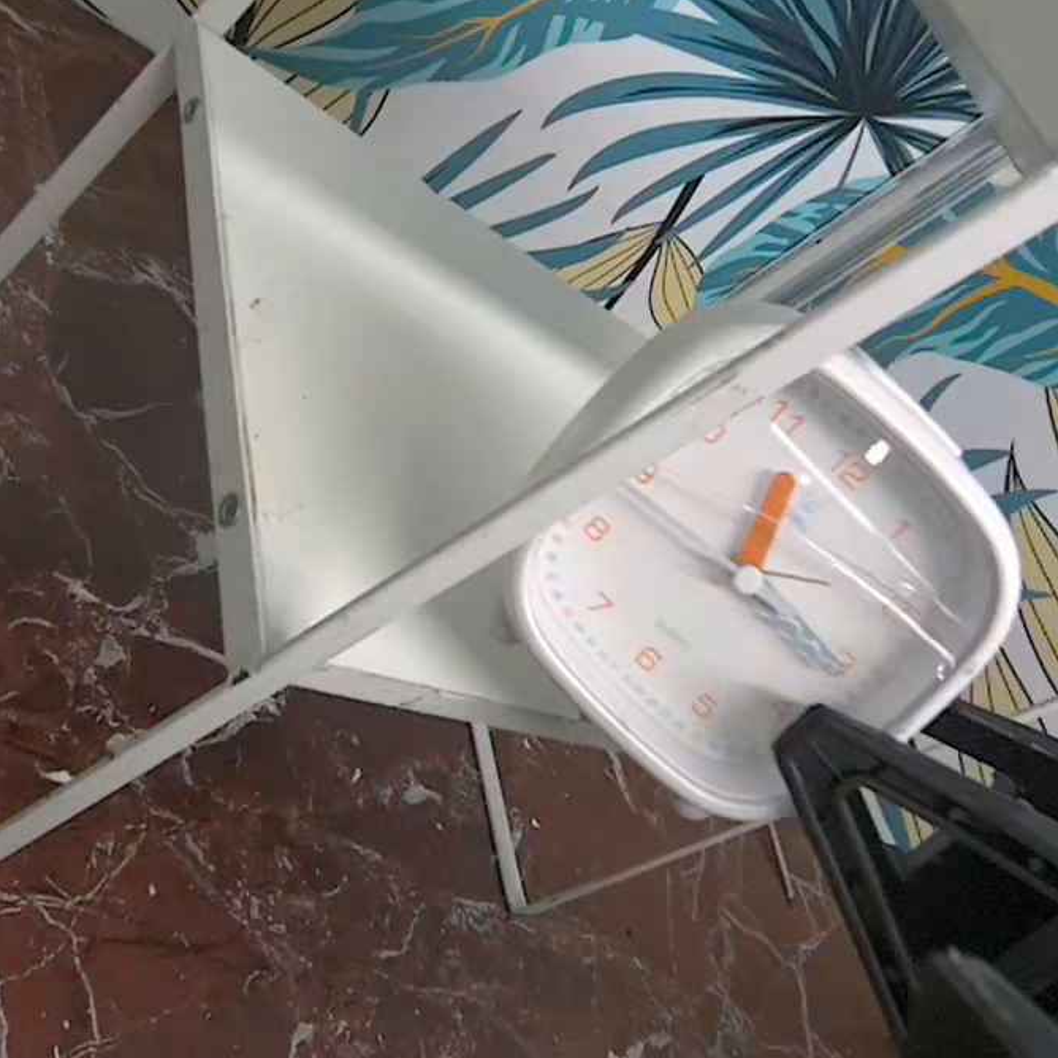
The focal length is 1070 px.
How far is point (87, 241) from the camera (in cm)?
50.3
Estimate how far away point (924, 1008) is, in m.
0.092
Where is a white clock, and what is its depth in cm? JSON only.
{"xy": [786, 574], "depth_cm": 22.6}
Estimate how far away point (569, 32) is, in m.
0.734
